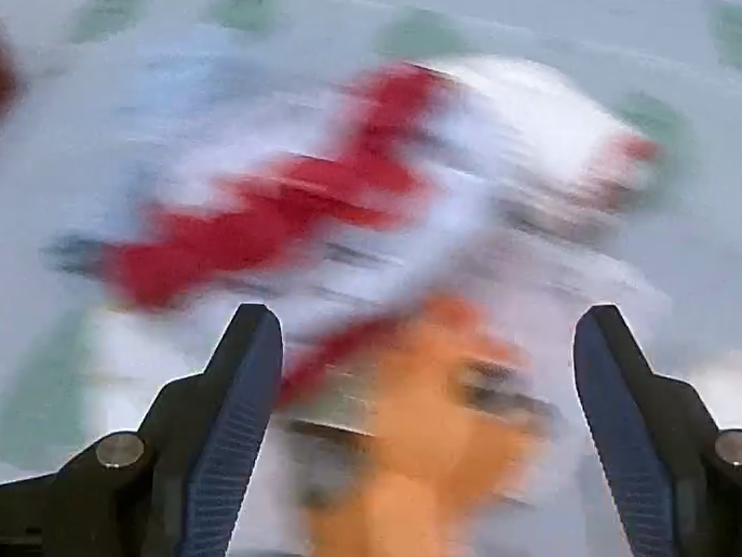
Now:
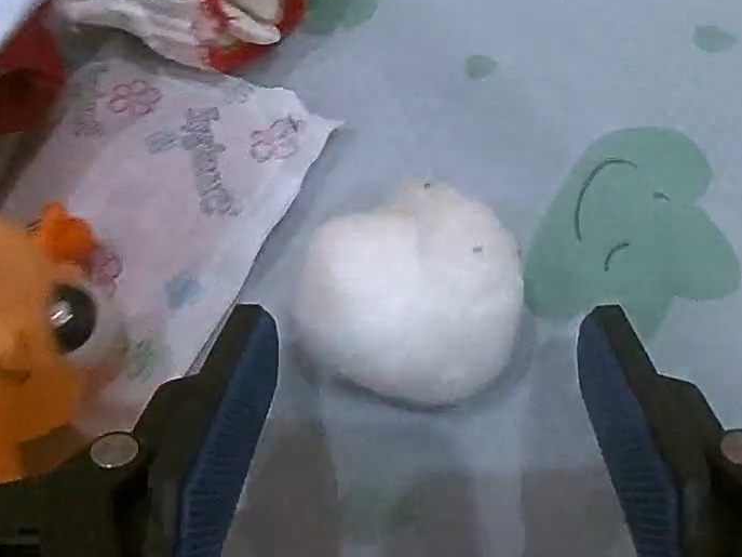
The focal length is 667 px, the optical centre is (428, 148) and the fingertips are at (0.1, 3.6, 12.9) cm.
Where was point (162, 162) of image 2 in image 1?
[546, 307]
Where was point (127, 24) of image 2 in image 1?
[516, 197]
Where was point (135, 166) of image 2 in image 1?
[532, 308]
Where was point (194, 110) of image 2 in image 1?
[559, 268]
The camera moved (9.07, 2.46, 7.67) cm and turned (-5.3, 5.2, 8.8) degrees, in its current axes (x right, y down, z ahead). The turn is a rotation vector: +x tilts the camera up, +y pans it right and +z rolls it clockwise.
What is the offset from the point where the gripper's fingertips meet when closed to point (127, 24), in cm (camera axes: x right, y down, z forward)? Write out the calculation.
Same point in image 1: (516, 197)
Lens distortion: too large to triangulate
Depth ≈ 16.7 cm
Right of the camera ≈ -8.2 cm
Down from the camera ≈ -3.4 cm
Offset = (right, down, depth) − fingertips = (-8.2, -3.4, 16.7) − (0.1, 3.6, 12.9) = (-8.3, -7.0, 3.8) cm
Between the fingers? no
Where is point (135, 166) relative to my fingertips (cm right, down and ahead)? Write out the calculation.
Same point in image 1: (532, 308)
Lens distortion: large, but it has little effect on this depth
With the camera's turn undone = (532, 308) rotated by (5.3, -5.2, -8.8) degrees = (488, 230)
Shift in x = 488 − 135 = 353 px
Pixels from centre = 488 − 428 = 60 px
Depth = (focal length × move right − pixels from centre × move ahead) ÷ shift = (667 × 9.07 − 60 × 7.67) ÷ 353 = (6049.69 − 460.2) ÷ 353 = 5589.49 ÷ 353 = 15.8 cm
Right of the camera ≈ -7.5 cm
Down from the camera ≈ 0.5 cm
Offset = (right, down, depth) − fingertips = (-7.5, 0.5, 15.8) − (0.1, 3.6, 12.9) = (-7.6, -3.1, 2.9) cm
Between the fingers? no
